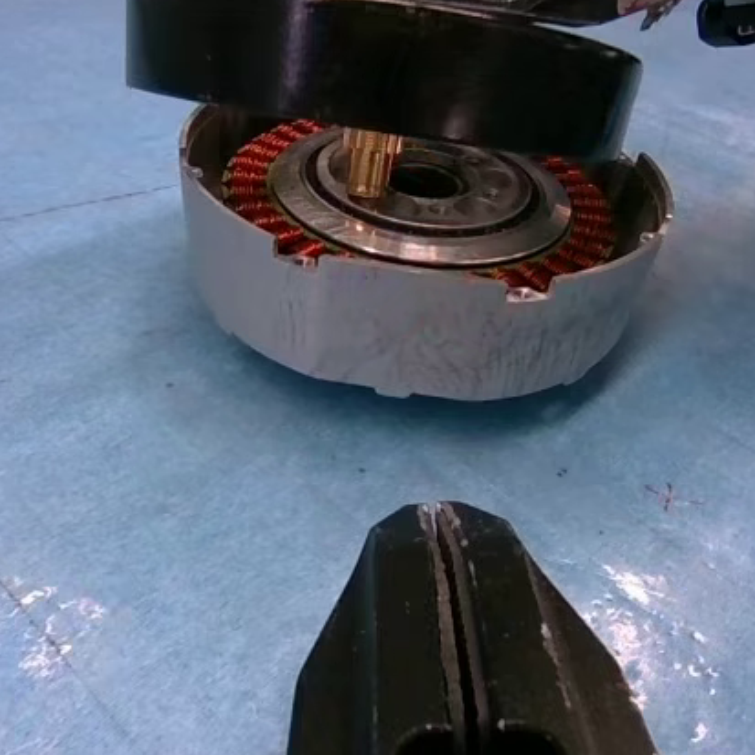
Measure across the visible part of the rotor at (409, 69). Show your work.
Actual size ≈ 7.8 cm
Edge pixels: (127, 30), (630, 101)
Apparent size = √((630 - 127)² + (101 - 30)²) = 508 px
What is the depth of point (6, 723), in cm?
9.2
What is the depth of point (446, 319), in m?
0.115
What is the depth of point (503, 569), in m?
0.077
